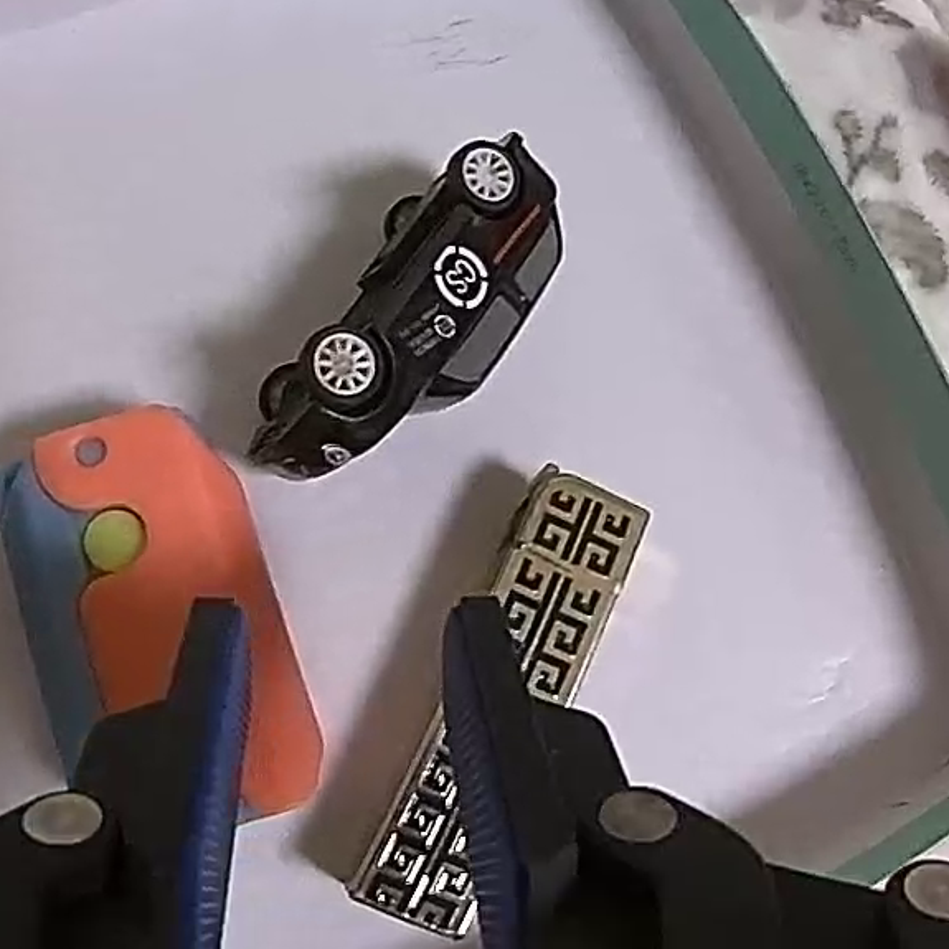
Suppose the black toy car gets packed so it sits right over the patterned gold-and-black bar. In the photo, does the black toy car move right or left?
Answer: Right.
Counting items across the picture from one side, which side, right or left, should you count from for the patterned gold-and-black bar to be counted after the black toy car?
Answer: Left.
Treating the image as a 2D array with row 0 at the bottom, is the black toy car in a lower-numbered row than the patterned gold-and-black bar?
Answer: No.
If a hand at the photo's centre retreats from the teal-rimmed tray at (837,226), does it go right or left?
Answer: Left.
